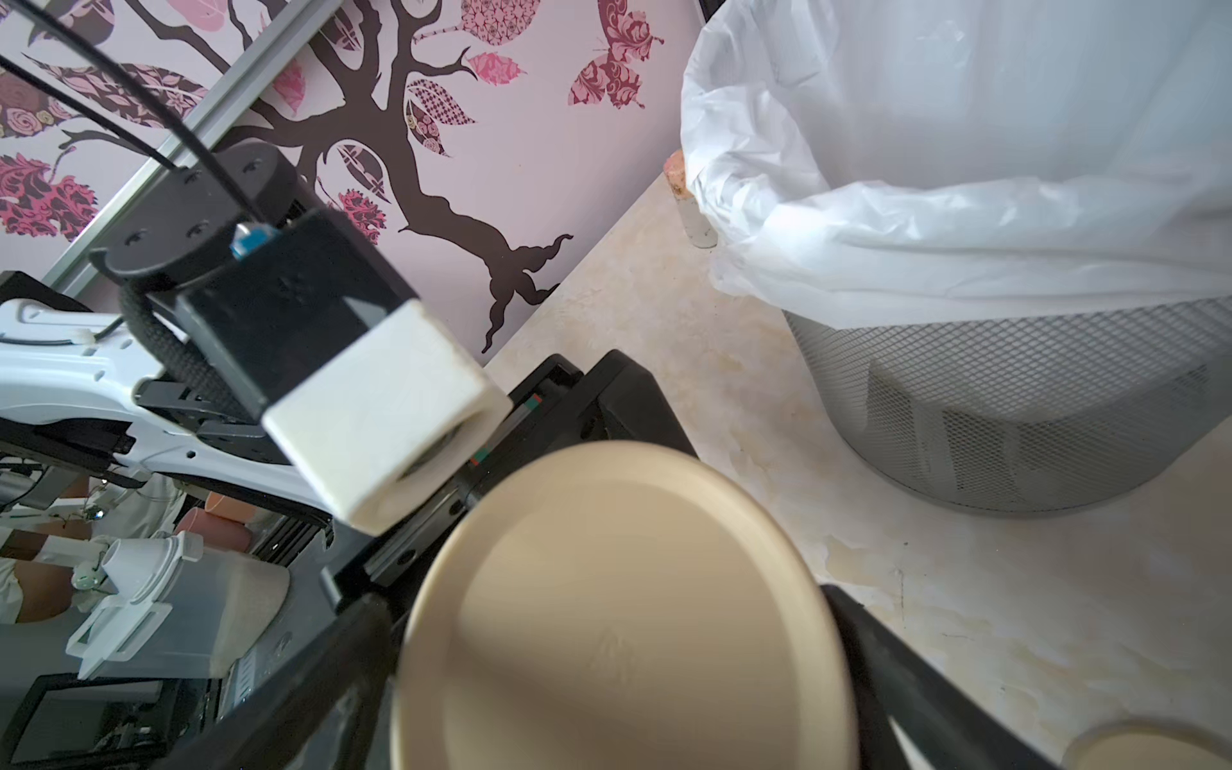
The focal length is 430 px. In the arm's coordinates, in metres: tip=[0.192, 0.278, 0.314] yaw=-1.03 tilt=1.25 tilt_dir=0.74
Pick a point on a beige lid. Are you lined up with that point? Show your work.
Beige lid: pixel (661, 624)
Going straight down, the gripper lands at: (603, 616)
Gap right in the image ≈ 0.017 m
Gap up in the image ≈ -0.004 m
Image right, in the arm's axes = (cos(yaw), sin(yaw)) = (cos(-1.03), sin(-1.03)) = (0.515, -0.857)
Image up, in the arm's axes = (-sin(yaw), cos(yaw)) = (0.857, 0.515)
Move = gap right · image right + gap up · image up = 0.017 · (0.515, -0.857) + (-0.004) · (0.857, 0.515) = (0.005, -0.017) m
Goal = tip + move = (0.192, 0.278) + (0.005, -0.017) = (0.197, 0.261) m
Distance to move = √(0.005² + (-0.017)²) = 0.018 m
Lined up (within 0.02 m)? 0.018 < 0.02, so yes
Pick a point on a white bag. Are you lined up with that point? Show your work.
White bag: pixel (960, 158)
Going straight down, the gripper lands at: (603, 616)
Gap right in the image ≈ 0.189 m
Gap up in the image ≈ 0.256 m
Image right, in the arm's axes = (cos(yaw), sin(yaw)) = (cos(-1.03), sin(-1.03)) = (0.515, -0.857)
Image up, in the arm's axes = (-sin(yaw), cos(yaw)) = (0.857, 0.515)
Move = gap right · image right + gap up · image up = 0.189 · (0.515, -0.857) + 0.256 · (0.857, 0.515) = (0.317, -0.030) m
Goal = tip + move = (0.192, 0.278) + (0.317, -0.030) = (0.509, 0.248) m
Distance to move = √(0.317² + (-0.030)²) = 0.318 m
Lined up (within 0.02 m)? 0.318 ≥ 0.02, so no
